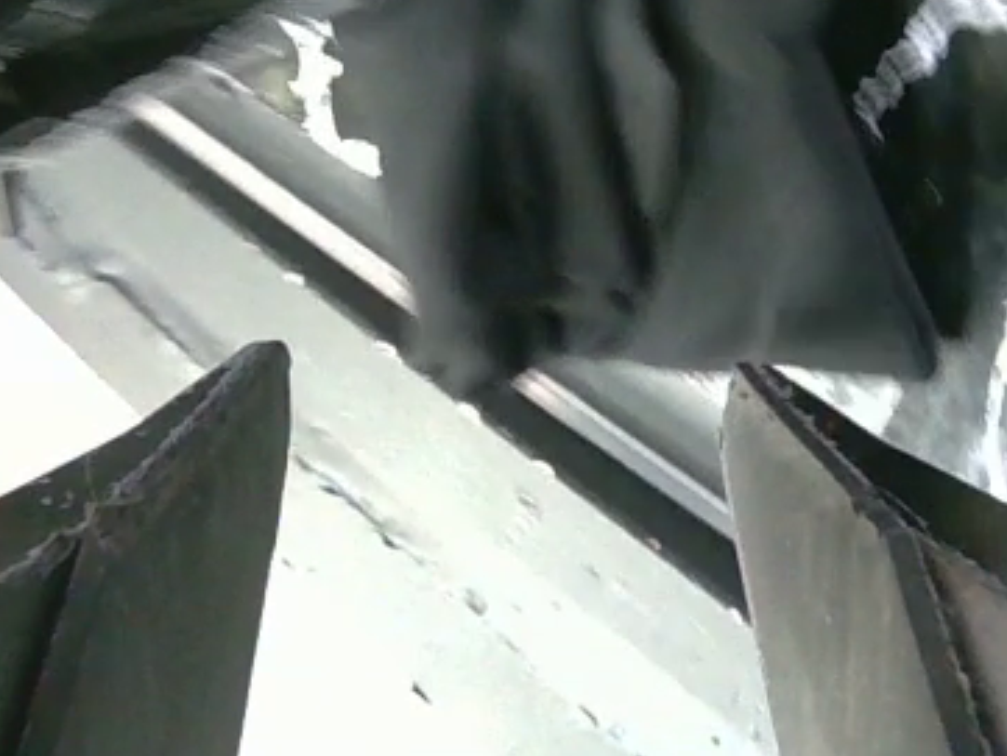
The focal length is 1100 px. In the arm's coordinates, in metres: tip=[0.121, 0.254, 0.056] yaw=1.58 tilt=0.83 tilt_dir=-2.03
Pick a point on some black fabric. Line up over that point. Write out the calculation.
Black fabric: at (606, 115)
Going straight down, the gripper lands at: (652, 281)
Gap right in the image ≈ -0.011 m
Gap up in the image ≈ 0.024 m
Image right, in the arm's axes = (cos(yaw), sin(yaw)) = (cos(1.58), sin(1.58)) = (-0.009, 1.000)
Image up, in the arm's axes = (-sin(yaw), cos(yaw)) = (-1.000, -0.009)
Move = gap right × image right + gap up × image up = -0.011 × (-0.009, 1.000) + 0.024 × (-1.000, -0.009) = (-0.024, -0.011) m
Target = tip + move = (0.121, 0.254) + (-0.024, -0.011) = (0.097, 0.243) m
Length of the move = √((-0.024)² + (-0.011)²) = 0.026 m
Already lined up (within 0.02 m)? 0.026 ≥ 0.02, so no
